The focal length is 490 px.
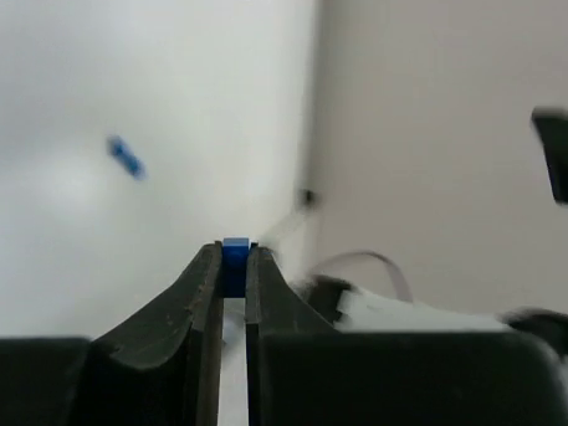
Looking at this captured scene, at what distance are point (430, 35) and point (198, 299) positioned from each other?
828 mm

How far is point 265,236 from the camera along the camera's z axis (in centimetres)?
73.1

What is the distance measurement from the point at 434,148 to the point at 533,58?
0.204 metres

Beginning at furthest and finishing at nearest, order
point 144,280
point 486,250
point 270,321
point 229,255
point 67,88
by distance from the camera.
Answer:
point 486,250 → point 144,280 → point 67,88 → point 229,255 → point 270,321

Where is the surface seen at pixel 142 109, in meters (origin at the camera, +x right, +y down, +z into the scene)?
(-0.127, -0.092, 0.427)

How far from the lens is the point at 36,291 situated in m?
0.357

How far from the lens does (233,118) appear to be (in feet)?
1.902

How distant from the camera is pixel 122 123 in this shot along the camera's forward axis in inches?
16.07

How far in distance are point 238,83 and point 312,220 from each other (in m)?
0.404

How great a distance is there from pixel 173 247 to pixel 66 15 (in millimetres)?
256

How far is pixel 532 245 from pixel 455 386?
35.76 inches

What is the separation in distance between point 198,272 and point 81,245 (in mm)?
310

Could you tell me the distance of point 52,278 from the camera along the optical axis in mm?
369

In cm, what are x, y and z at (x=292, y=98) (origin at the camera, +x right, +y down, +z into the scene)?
(1.3, -17.3, 73.3)

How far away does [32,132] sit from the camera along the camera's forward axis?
0.327 meters

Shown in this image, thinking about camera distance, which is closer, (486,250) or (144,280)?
(144,280)

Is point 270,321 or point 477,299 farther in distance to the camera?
point 477,299

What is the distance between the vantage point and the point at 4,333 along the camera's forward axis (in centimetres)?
33.8

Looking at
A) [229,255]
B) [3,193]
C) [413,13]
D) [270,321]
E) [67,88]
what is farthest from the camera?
[413,13]

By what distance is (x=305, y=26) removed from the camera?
73.0cm

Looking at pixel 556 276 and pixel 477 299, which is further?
pixel 477 299

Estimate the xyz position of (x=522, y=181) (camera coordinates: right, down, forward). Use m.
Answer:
(0.395, -0.052, 0.823)

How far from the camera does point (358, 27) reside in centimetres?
85.9
